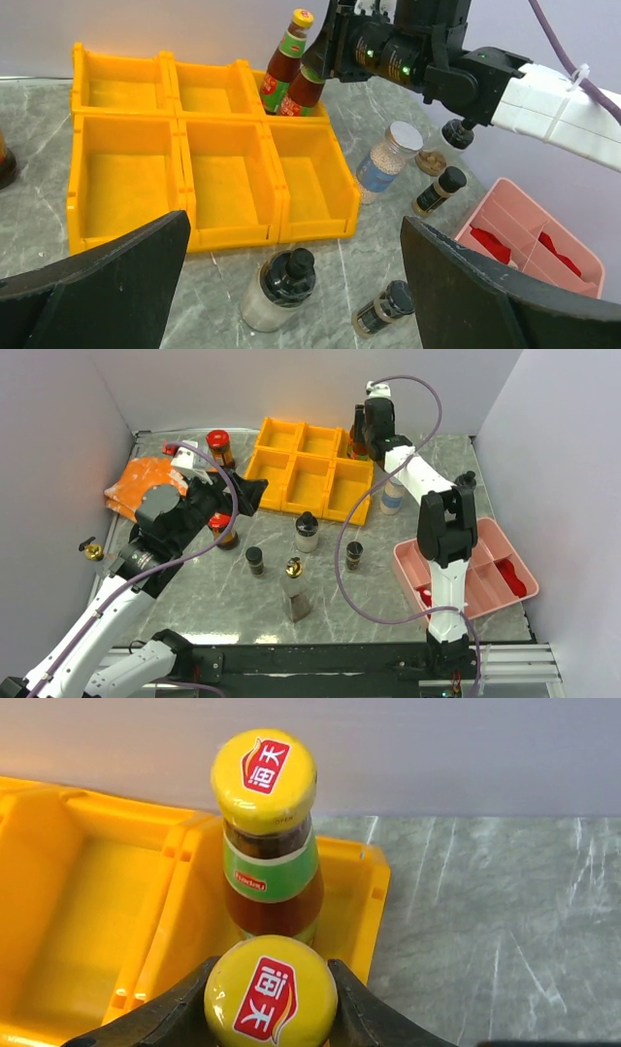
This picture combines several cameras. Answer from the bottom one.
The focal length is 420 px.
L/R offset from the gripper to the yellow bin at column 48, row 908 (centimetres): 17.4 to the left
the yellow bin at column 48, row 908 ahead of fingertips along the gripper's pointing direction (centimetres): 11.9
